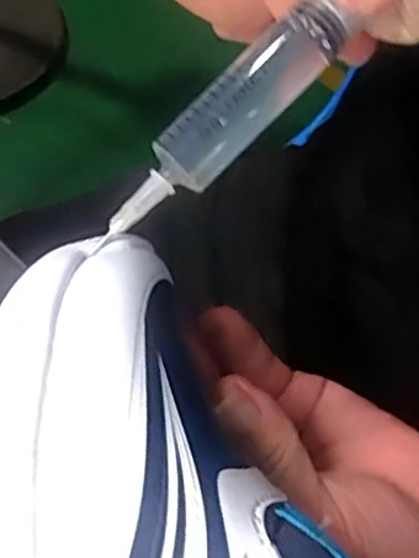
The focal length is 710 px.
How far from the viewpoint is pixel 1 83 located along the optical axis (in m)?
1.189

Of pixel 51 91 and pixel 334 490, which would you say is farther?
pixel 51 91

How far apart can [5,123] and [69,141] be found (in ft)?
0.362

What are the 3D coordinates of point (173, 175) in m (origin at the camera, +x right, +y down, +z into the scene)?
(-0.009, -0.026, 0.174)

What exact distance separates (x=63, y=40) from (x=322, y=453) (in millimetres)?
1140

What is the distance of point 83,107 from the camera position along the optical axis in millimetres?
1249

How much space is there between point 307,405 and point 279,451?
0.177ft

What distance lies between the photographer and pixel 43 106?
48.05 inches

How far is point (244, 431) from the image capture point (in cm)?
20.5

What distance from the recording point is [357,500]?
215 mm

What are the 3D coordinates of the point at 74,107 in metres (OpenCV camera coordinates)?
(-0.239, -0.303, 1.243)

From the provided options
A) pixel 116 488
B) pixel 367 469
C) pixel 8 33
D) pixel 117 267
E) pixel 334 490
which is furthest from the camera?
pixel 8 33

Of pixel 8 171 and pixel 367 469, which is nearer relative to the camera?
pixel 367 469

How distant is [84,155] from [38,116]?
0.102 metres

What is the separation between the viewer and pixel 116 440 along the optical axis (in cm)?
15.3

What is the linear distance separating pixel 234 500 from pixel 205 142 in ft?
0.269

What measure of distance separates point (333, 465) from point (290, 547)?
0.088m

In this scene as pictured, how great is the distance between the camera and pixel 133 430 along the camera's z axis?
0.505 ft

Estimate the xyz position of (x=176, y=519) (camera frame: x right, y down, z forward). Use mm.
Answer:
(-7, 50, 153)

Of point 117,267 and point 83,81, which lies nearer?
point 117,267

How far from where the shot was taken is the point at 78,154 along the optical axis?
122.9 centimetres

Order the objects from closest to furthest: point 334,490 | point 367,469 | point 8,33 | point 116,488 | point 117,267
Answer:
1. point 116,488
2. point 117,267
3. point 334,490
4. point 367,469
5. point 8,33

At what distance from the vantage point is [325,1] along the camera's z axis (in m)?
0.171
